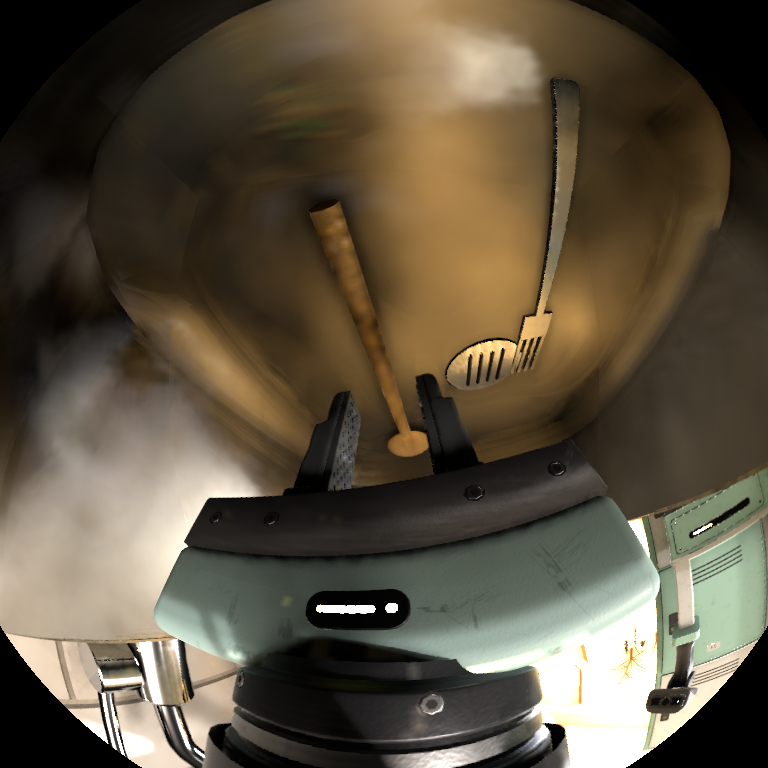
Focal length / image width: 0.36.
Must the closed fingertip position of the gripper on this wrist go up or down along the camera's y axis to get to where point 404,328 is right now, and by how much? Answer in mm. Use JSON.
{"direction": "up", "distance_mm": 39}

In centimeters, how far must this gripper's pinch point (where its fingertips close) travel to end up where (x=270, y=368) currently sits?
7.7

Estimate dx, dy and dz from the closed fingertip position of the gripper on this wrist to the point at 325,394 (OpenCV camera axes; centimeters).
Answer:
(-4.4, 0.0, 4.3)

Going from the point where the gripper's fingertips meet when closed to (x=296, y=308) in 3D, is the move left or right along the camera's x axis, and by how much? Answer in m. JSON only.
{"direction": "left", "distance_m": 0.046}

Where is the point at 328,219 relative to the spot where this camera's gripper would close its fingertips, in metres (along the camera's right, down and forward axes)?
(-0.021, -0.067, -0.069)

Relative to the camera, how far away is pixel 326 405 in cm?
20.9

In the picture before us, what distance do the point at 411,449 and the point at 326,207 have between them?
0.790 feet

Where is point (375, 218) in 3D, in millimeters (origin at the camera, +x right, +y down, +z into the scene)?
(-3, -66, 96)

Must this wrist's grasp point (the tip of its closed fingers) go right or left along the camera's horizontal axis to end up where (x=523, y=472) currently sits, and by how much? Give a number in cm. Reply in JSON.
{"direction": "right", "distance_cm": 3.1}

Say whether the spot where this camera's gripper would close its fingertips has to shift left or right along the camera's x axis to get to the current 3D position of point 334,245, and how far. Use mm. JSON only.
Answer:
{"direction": "left", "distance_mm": 20}

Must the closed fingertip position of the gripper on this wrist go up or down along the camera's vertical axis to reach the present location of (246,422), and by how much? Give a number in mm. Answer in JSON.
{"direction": "down", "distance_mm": 20}

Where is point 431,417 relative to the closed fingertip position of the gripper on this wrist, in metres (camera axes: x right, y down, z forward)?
(0.017, 0.006, -0.044)

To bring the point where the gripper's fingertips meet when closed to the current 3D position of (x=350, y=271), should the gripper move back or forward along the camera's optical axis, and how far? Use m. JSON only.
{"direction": "back", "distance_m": 0.048}

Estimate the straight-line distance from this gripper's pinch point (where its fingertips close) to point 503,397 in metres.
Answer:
0.135

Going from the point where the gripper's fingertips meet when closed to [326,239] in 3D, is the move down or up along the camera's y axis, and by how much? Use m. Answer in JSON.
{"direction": "up", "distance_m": 0.062}

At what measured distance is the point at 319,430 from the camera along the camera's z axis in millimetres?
118

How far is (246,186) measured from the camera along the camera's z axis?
0.075m

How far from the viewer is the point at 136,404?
0.089 m
